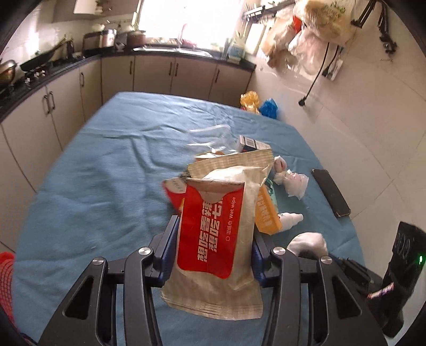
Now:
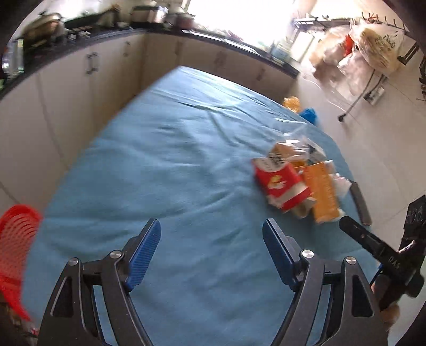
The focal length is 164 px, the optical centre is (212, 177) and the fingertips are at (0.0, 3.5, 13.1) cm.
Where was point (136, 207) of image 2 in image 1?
[65, 248]
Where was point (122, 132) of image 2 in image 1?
[54, 182]
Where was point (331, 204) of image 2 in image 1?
[266, 217]
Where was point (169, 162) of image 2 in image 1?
[86, 205]
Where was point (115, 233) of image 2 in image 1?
[54, 269]
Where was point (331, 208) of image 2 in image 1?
[267, 222]
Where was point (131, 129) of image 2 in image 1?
[61, 178]
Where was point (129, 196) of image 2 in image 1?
[59, 239]
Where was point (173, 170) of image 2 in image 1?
[88, 212]
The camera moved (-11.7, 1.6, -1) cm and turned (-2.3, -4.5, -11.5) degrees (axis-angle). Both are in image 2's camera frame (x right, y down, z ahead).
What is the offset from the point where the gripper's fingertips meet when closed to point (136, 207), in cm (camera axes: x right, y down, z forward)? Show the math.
Match in image 1: (65, 248)
Lens distortion: too large to triangulate
Depth: about 16.1 cm
Right of the camera: about -8.1 cm
Down from the camera: about 3.2 cm
From the fingertips = (right, down, depth) - fingertips = (-8.1, 3.2, 16.1) - (0.0, 3.5, 13.1) = (-8.1, -0.3, 3.0) cm
Between the fingers? no
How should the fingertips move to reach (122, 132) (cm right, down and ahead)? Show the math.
Match in image 1: (54, 182)
Lens distortion: too large to triangulate
Depth: about 21.3 cm
Right of the camera: about -13.5 cm
Down from the camera: about -6.8 cm
From the fingertips = (right, down, depth) - fingertips = (-13.5, -6.8, 21.3) - (0.0, 3.5, 13.1) = (-13.5, -10.3, 8.2) cm
Between the fingers? no
